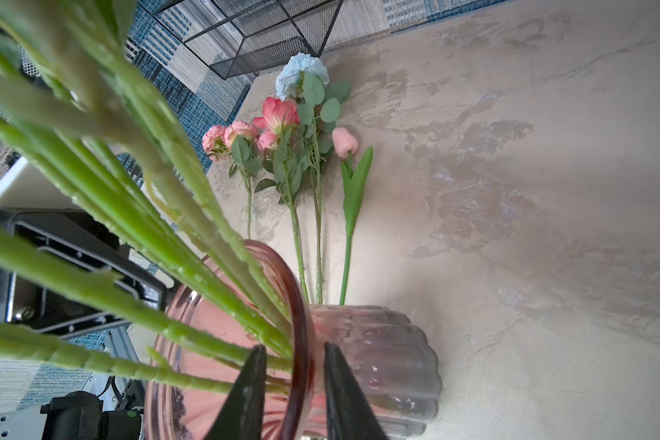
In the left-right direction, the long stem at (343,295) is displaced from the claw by 2 in to the right.
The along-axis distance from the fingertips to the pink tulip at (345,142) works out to 13 in.
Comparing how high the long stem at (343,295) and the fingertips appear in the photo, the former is higher.
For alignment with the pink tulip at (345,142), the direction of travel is right.
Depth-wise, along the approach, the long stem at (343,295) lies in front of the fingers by 7 in.
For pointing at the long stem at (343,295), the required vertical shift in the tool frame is down.
